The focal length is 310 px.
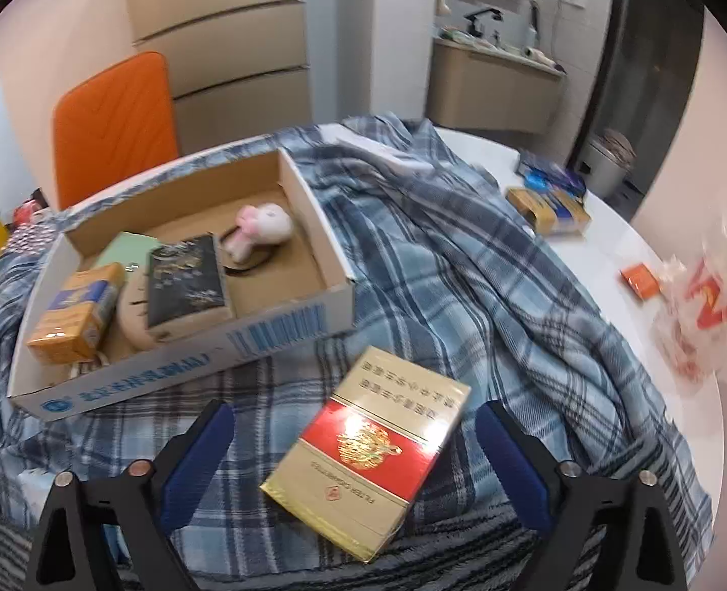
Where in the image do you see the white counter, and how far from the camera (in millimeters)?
[608, 257], 248 millimeters

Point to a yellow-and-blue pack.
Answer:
(550, 209)

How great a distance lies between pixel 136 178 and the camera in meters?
0.321

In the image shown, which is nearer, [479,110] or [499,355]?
[499,355]

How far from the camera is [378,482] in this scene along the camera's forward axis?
0.103 m

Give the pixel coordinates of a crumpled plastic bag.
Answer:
[704,308]

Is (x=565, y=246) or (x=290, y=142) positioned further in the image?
(x=290, y=142)

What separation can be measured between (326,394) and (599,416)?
0.159 meters

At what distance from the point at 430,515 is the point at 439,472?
22 millimetres

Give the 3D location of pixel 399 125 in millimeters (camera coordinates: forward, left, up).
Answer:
(346, -46, 213)

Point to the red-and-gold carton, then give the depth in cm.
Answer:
(371, 460), 11.0 cm

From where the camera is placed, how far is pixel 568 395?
141 mm

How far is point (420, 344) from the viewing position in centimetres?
16.9

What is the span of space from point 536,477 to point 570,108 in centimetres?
199.1

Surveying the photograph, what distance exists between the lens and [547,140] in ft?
4.939

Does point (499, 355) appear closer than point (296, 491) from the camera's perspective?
No

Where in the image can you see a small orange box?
[639, 280]

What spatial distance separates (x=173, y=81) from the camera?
0.641 meters

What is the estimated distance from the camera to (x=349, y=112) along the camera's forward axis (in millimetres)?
1269

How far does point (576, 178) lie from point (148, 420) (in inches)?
19.50

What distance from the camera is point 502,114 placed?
1224mm

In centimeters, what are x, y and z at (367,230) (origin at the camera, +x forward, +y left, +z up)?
(22.5, -0.3, 4.8)
